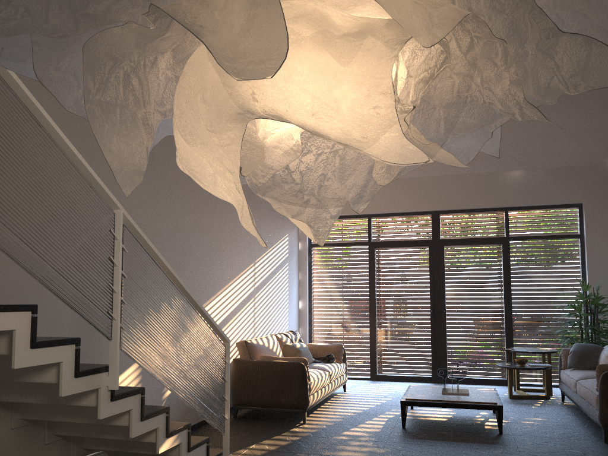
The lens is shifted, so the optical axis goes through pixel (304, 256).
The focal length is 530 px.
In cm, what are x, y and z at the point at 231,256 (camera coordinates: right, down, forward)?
(-92, 0, 670)

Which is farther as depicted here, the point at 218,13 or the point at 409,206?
the point at 409,206

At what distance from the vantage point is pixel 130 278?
9.95ft

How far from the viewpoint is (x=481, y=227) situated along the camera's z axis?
8.87m

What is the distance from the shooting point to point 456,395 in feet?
19.5

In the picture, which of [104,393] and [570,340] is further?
[570,340]

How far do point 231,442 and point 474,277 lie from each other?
5.36 metres

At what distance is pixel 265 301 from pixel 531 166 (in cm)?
457

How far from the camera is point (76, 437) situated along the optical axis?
12.7 ft

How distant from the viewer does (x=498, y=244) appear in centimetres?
877

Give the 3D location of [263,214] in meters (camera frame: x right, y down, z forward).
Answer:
(-0.61, -0.64, 7.83)

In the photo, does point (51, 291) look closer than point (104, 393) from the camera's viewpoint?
Yes

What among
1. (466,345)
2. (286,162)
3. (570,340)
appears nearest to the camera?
(286,162)

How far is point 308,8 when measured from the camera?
0.70 m

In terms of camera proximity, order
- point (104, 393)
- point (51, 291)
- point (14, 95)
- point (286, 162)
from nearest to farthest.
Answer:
point (286, 162)
point (14, 95)
point (51, 291)
point (104, 393)

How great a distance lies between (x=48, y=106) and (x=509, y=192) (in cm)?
712

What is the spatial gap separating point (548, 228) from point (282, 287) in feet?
14.6

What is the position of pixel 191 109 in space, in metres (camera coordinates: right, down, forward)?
(-0.16, -0.21, 0.74)

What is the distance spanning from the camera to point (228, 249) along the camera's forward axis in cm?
660

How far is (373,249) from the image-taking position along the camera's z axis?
30.4ft

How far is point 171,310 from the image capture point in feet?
11.3

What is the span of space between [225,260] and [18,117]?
14.1ft

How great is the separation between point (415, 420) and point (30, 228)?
4.92 metres
